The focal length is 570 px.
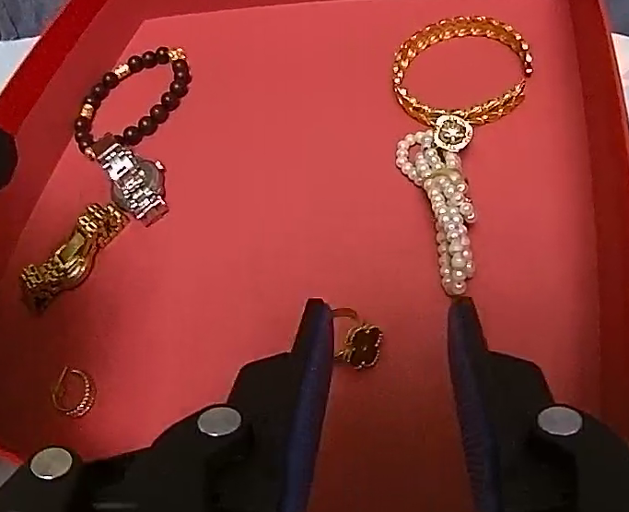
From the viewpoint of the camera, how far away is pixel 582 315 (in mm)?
153

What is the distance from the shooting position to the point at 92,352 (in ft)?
0.635

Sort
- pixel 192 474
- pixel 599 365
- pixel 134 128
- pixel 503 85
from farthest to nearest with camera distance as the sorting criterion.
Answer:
1. pixel 134 128
2. pixel 503 85
3. pixel 599 365
4. pixel 192 474

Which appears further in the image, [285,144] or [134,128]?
[134,128]

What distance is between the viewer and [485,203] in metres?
0.182

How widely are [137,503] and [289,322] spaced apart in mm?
113

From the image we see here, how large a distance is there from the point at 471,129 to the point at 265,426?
0.132 metres

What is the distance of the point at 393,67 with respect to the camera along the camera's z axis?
8.39 inches

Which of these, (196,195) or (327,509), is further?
(196,195)

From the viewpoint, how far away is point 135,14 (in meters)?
0.286

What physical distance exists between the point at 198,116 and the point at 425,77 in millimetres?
100

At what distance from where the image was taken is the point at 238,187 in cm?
21.4

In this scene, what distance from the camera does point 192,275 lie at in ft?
0.656

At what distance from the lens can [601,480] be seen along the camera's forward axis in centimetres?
6.6

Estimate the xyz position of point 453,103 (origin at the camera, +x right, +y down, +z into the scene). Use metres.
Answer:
(0.053, -0.058, 0.206)

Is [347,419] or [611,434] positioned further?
[347,419]

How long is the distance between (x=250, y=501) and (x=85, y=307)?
151 millimetres

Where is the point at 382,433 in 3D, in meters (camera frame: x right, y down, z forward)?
(0.018, 0.050, 0.155)

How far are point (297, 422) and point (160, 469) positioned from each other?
0.079 feet

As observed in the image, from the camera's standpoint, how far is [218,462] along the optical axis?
8.0cm

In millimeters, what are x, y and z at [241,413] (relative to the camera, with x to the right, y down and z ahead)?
(-12, 25, 87)

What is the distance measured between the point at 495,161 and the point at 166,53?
0.562 ft

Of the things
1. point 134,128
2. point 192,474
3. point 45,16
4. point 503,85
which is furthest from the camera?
point 45,16
